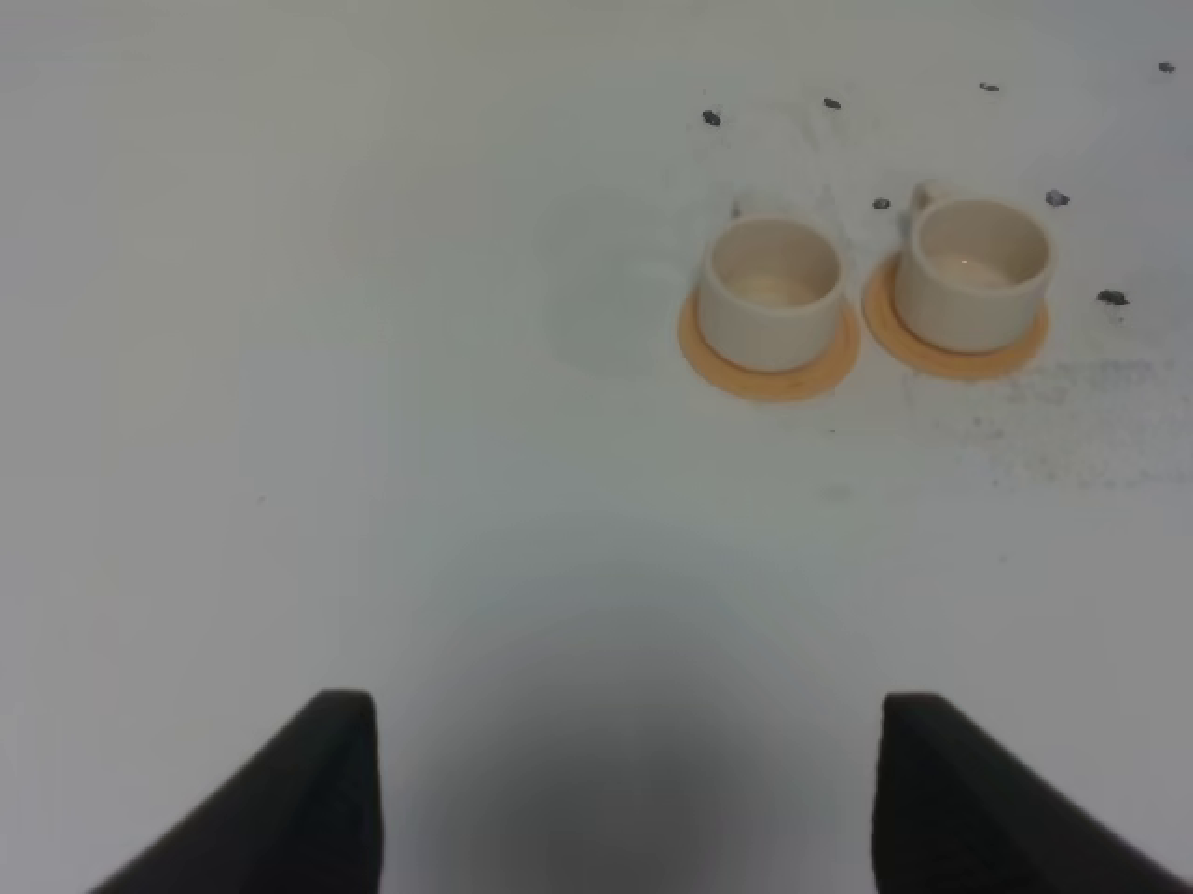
depth at the cup located at <979, 256>: 46 centimeters
the cup located at <979, 256>_width: 5 centimeters
